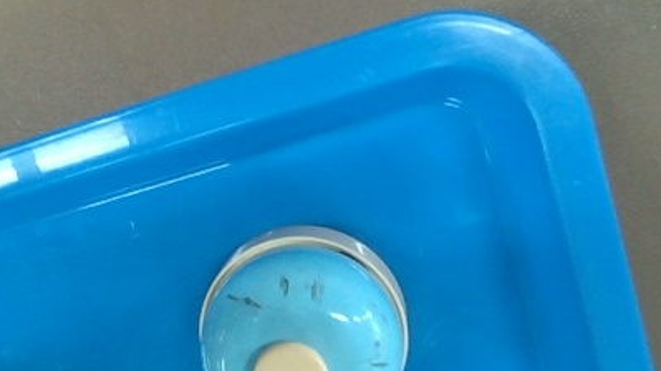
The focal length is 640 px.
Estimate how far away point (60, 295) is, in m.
0.215
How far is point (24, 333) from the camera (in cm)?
21.8
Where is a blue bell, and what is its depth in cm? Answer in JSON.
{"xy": [305, 337], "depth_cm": 16.8}
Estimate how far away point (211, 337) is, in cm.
18.1
